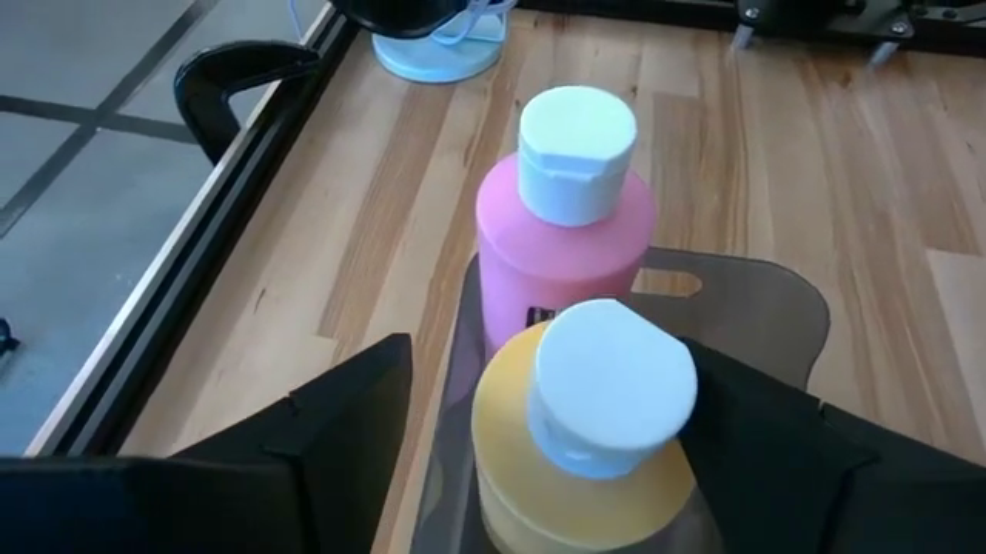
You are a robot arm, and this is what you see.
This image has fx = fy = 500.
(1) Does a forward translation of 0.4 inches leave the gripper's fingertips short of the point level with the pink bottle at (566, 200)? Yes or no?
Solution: Yes.
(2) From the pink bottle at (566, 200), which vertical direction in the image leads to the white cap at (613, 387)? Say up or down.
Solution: Down.
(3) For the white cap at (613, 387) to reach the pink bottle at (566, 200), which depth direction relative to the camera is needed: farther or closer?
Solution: Farther.
